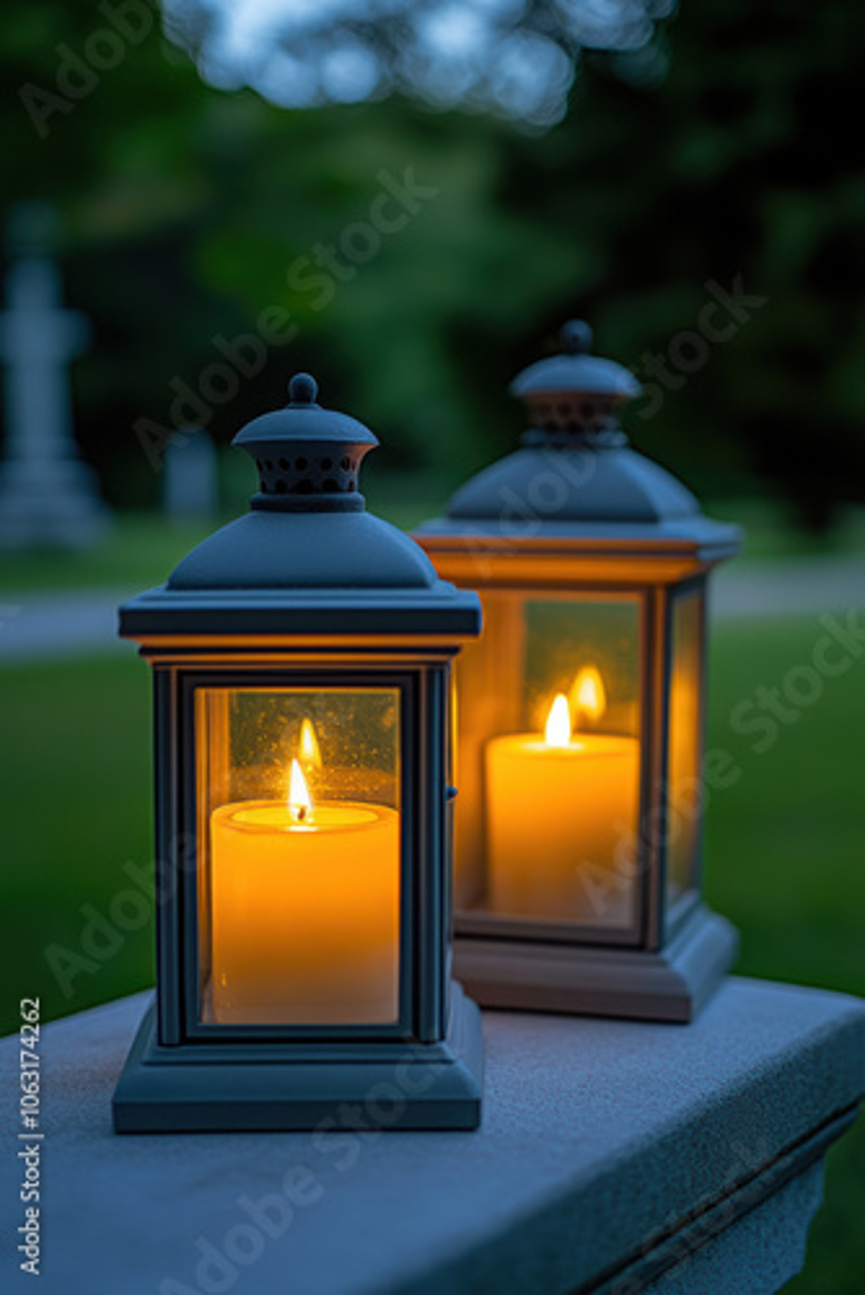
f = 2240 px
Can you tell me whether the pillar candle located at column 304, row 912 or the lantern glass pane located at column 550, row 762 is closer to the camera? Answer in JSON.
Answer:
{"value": "pillar candle"}
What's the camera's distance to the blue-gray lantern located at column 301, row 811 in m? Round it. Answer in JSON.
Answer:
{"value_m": 0.87}
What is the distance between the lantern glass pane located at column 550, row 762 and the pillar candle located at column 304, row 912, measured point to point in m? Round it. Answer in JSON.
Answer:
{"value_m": 0.18}
